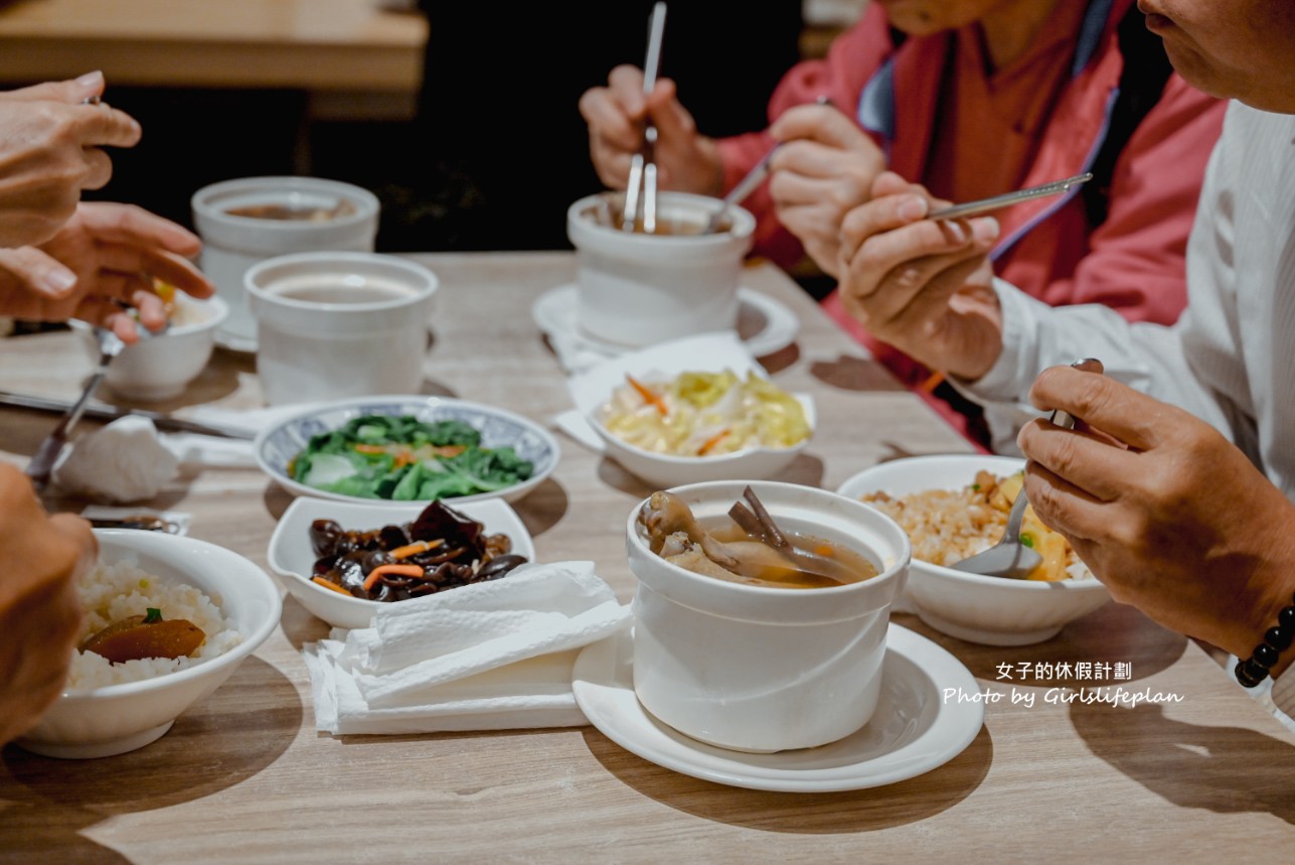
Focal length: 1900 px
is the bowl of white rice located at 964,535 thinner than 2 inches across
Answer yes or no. No
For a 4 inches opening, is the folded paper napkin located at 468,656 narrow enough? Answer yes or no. Yes
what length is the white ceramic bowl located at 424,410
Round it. 6 inches
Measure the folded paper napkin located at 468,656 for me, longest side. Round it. 5 inches
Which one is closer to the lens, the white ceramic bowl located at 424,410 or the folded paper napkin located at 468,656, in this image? The folded paper napkin
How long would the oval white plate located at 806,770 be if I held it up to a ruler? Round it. 6 inches
